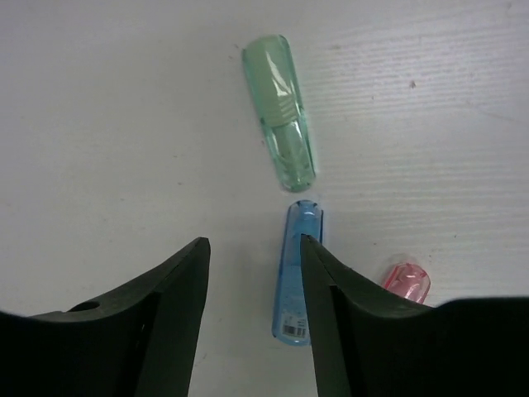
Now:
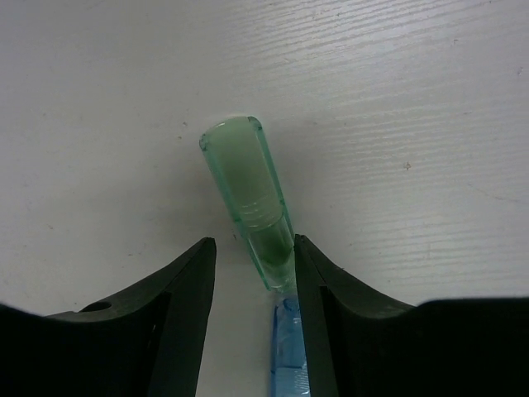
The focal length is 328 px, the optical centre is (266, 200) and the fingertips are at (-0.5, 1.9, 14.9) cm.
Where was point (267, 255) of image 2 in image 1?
[284, 152]
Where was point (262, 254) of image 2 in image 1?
[280, 151]
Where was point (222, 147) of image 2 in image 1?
[254, 58]
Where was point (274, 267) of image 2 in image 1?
[291, 162]
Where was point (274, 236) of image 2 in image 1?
[290, 133]
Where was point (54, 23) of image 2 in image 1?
out of view
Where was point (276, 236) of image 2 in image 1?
[292, 134]
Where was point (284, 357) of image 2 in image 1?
[291, 253]
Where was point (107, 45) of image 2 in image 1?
out of view
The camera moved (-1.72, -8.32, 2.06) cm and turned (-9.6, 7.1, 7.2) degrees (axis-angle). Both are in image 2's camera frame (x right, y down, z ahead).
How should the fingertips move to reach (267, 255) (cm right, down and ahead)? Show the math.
Same point in image 1: (284, 152)
Lens distortion: small
With the camera's turn undone = (284, 152) rotated by (9.6, -7.1, -7.2) degrees = (233, 94)
Disparity in y = 94 - 255 = -161 px
Pixels from centre = 94 - 200 = -106 px
Depth = (focal length * move down - pixels from centre * move ahead) / disparity = (328 * (-8.32) - (-106) * 2.06) / (-161) = (-2728.96 - (-218.36)) / (-161) = -2510.6 / (-161) = 15.6 cm
Right of the camera = (x - centre x) * depth / focal length = (267 - 266) * 15.6 / 328 = 0.0 cm
Down from the camera = (y - centre y) * depth / focal length = (255 - 200) * 15.6 / 328 = 2.6 cm
From the fingertips = (right, down, depth) - fingertips = (0.0, 2.6, 15.6) - (-0.5, 1.9, 14.9) = (0.5, 0.7, 0.7) cm
Between the fingers? yes
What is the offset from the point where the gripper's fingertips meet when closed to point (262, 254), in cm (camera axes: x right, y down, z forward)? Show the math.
Same point in image 1: (280, 151)
Lens distortion: small
With the camera's turn undone = (280, 151) rotated by (9.6, -7.1, -7.2) degrees = (229, 94)
Disparity in y = 94 - 254 = -160 px
Pixels from centre = 94 - 200 = -106 px
Depth = (focal length * move down - pixels from centre * move ahead) / disparity = (328 * (-8.32) - (-106) * 2.06) / (-160) = (-2728.96 - (-218.36)) / (-160) = -2510.6 / (-160) = 15.7 cm
Right of the camera = (x - centre x) * depth / focal length = (262 - 266) * 15.7 / 328 = -0.2 cm
Down from the camera = (y - centre y) * depth / focal length = (254 - 200) * 15.7 / 328 = 2.6 cm
From the fingertips = (right, down, depth) - fingertips = (-0.2, 2.6, 15.7) - (-0.5, 1.9, 14.9) = (0.3, 0.7, 0.8) cm
Between the fingers? maybe
